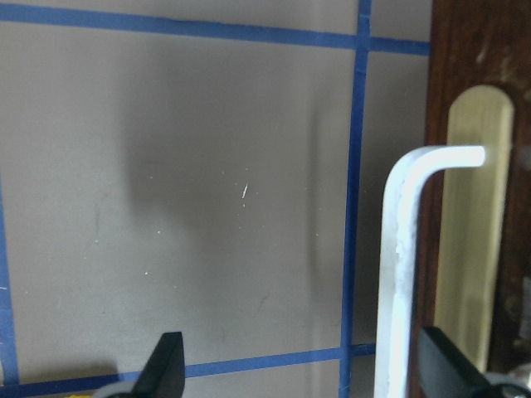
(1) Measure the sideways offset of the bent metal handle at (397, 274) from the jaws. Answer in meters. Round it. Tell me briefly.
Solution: 0.04 metres to the right, more or less.
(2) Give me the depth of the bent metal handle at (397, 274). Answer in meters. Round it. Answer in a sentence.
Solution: Its depth is about 0.16 metres.
